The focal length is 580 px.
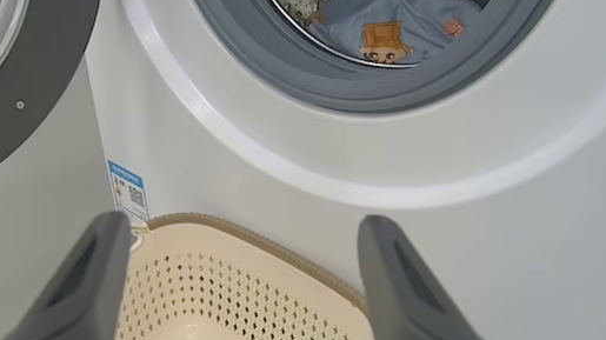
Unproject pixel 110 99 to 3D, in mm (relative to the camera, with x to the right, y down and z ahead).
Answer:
(-212, -78, 613)

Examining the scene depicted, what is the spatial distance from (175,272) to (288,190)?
0.18 m

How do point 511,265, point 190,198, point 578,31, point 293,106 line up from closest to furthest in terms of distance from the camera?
point 578,31, point 511,265, point 293,106, point 190,198

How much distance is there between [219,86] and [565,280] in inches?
12.37

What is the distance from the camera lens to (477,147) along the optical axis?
0.42 m

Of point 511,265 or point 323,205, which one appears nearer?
point 511,265

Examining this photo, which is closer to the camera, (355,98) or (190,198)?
(355,98)

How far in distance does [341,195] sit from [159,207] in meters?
0.26

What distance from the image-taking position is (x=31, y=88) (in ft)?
1.57

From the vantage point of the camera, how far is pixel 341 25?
0.56 m

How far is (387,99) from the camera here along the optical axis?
438 millimetres

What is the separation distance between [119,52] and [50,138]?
450mm

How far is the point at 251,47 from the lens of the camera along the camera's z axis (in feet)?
1.61

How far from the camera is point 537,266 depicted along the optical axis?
414 millimetres

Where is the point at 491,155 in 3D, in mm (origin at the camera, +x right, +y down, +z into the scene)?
(127, -10, 412)

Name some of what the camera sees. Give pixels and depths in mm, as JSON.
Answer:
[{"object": "clothes", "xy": [398, 26], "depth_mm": 552}]

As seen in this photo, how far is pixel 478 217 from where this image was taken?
42.0cm

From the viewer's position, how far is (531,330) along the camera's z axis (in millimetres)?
442
